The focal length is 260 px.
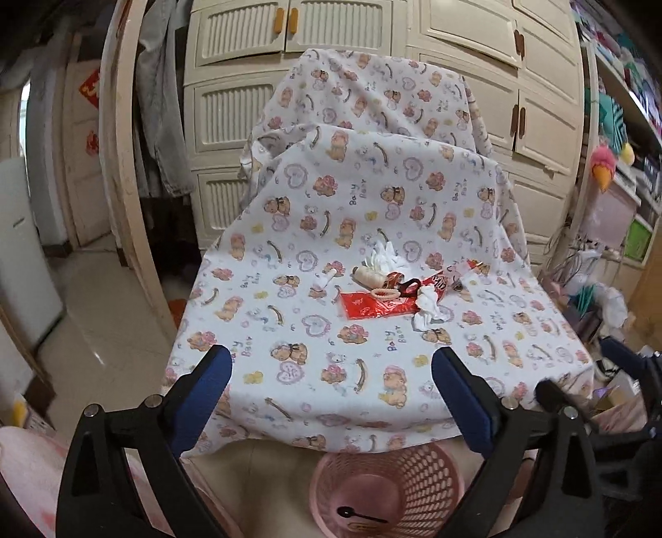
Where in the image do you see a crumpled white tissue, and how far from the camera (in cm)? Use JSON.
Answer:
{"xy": [428, 308], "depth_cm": 29.2}

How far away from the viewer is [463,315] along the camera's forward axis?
308 millimetres

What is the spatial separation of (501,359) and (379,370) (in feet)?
0.506

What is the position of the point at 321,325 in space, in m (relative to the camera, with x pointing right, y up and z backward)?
(-0.009, -0.056, -0.286)

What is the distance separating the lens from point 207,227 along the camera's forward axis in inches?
26.78

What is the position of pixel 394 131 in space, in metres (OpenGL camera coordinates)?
(0.139, 0.311, -0.471)

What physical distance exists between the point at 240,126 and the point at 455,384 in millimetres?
661

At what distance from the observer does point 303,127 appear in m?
0.340

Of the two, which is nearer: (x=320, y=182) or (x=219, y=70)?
(x=320, y=182)

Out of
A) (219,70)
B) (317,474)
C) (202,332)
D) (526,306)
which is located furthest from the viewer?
(219,70)

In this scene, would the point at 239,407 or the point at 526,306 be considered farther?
the point at 526,306

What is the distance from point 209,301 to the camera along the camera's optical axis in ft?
0.988

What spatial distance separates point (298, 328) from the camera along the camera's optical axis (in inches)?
10.96

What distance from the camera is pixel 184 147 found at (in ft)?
1.629

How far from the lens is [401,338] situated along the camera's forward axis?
0.272 metres

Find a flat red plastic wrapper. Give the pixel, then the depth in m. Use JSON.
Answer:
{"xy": [372, 307], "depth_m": 0.303}

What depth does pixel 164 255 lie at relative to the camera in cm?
114.2

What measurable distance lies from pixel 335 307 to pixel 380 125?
40.9 cm

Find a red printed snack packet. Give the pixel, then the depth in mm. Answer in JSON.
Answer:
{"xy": [441, 281], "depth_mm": 324}

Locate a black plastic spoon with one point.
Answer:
[351, 512]

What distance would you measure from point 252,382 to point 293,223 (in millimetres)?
228

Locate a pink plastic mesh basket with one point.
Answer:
(418, 480)
